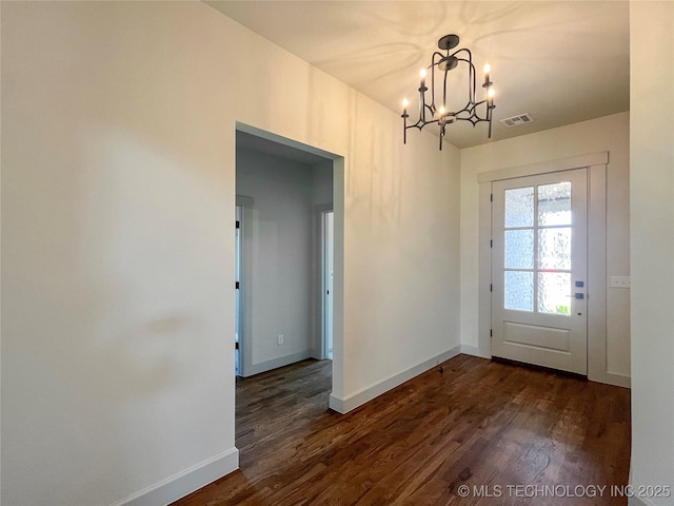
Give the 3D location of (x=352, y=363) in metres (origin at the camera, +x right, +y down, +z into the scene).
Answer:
(0.14, 0.99, 2.87)

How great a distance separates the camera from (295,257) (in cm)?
436

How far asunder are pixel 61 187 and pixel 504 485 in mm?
2858

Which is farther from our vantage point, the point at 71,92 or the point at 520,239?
the point at 520,239

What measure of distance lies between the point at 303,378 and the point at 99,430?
91.3 inches

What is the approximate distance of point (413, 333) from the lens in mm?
3646

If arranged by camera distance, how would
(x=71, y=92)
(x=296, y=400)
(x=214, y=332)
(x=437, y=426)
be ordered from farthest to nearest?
(x=296, y=400) > (x=437, y=426) > (x=214, y=332) > (x=71, y=92)

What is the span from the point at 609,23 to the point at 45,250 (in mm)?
3386

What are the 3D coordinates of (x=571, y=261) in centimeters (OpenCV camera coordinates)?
(267, 10, 363)

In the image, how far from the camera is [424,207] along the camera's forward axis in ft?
12.6

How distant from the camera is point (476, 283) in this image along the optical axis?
14.4ft

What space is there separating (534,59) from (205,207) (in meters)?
2.62

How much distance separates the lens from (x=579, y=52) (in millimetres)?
2322

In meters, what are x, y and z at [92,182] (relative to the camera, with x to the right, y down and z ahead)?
(-1.15, -0.33, 1.50)

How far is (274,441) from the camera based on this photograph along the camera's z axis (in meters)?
2.37

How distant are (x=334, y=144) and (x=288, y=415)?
2350 millimetres

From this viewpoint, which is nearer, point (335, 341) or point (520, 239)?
point (335, 341)

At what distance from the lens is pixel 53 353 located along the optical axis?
1408mm

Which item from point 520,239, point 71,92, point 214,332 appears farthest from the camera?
point 520,239

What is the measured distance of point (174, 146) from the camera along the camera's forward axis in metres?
1.76

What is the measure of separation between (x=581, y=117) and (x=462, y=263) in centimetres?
212

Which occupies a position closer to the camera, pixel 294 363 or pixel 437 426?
pixel 437 426

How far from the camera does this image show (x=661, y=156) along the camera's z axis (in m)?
1.55
